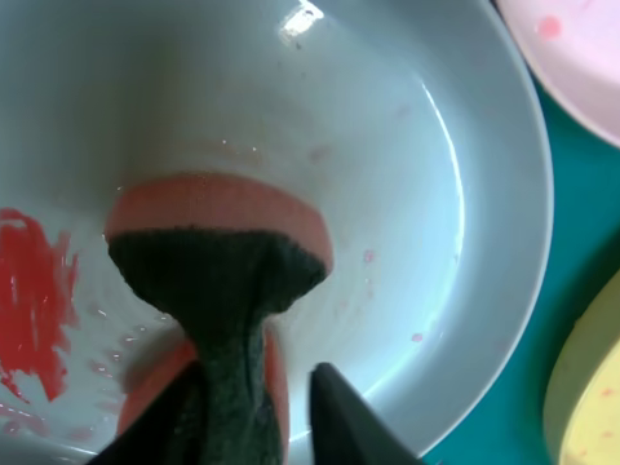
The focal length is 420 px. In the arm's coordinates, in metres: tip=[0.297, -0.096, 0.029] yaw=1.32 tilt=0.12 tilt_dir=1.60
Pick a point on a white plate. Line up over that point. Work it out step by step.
White plate: pixel (26, 103)
Going straight down, the gripper lands at: (253, 377)
Offset right in the image: about -0.050 m
Offset up in the image: about 0.057 m
Image right, in the arm's axes = (cos(yaw), sin(yaw)) = (cos(1.32), sin(1.32)) = (0.248, 0.969)
Image up, in the arm's axes = (-sin(yaw), cos(yaw)) = (-0.969, 0.248)
Move = offset right * image right + offset up * image up = -0.050 * (0.248, 0.969) + 0.057 * (-0.969, 0.248) = (-0.068, -0.034) m
New position = tip + move = (0.297, -0.096) + (-0.068, -0.034) = (0.229, -0.130) m
Distance to move = sqrt((-0.068)^2 + (-0.034)^2) = 0.076 m
Lined up already (within 0.02 m)? 0.076 >= 0.02, so no
